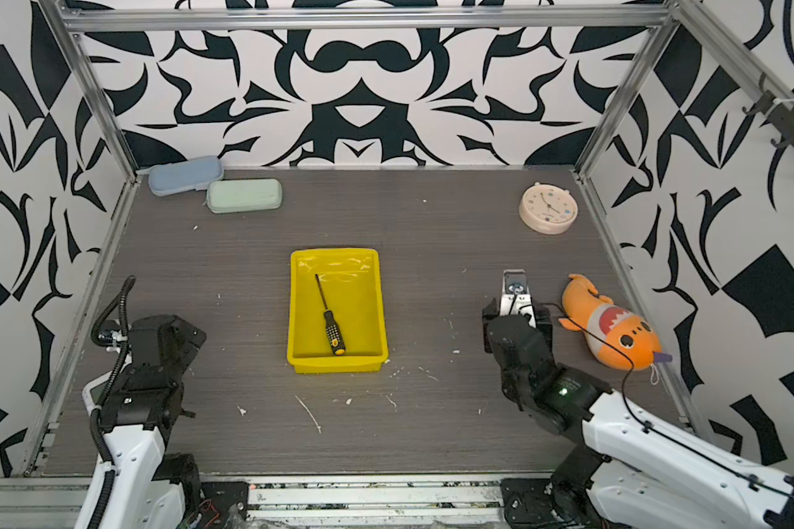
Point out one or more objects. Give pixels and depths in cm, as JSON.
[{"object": "aluminium cage frame", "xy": [663, 16], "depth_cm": 94.4}, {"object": "blue-grey glasses case", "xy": [164, 179], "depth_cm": 118.3}, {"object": "green glasses case", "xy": [253, 194], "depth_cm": 114.5}, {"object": "round beige alarm clock", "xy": [545, 209], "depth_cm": 112.4}]
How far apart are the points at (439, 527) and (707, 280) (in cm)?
64.5
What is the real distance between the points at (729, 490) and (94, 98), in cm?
124.4
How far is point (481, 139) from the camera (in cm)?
122.2
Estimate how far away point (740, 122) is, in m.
0.796
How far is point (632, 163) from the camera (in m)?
1.091
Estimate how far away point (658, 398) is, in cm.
87.0
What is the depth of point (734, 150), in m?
0.810
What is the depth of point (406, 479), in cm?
78.9
